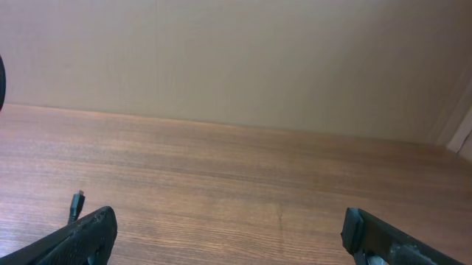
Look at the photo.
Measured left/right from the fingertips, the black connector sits 23 cm to the left.
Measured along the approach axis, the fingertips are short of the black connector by 20 cm.
